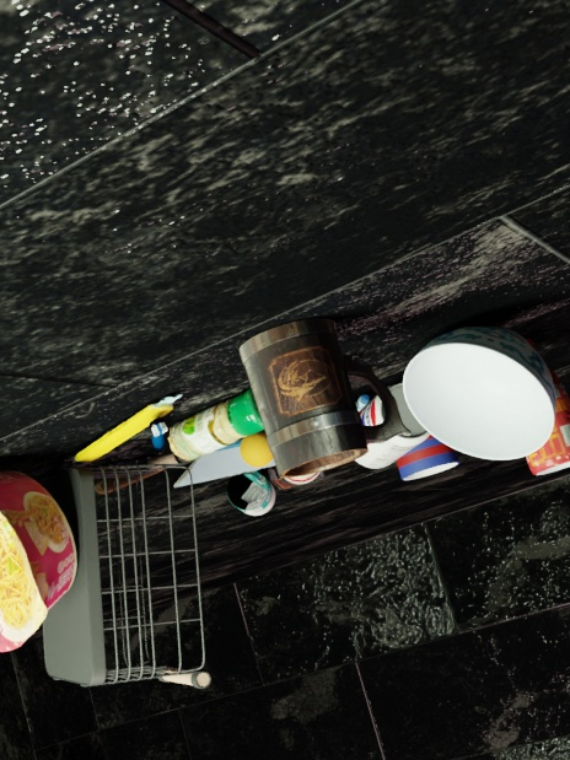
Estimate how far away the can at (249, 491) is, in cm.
151.7
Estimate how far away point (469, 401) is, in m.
1.018
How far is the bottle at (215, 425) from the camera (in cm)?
106.4
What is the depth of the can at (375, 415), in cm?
124.7
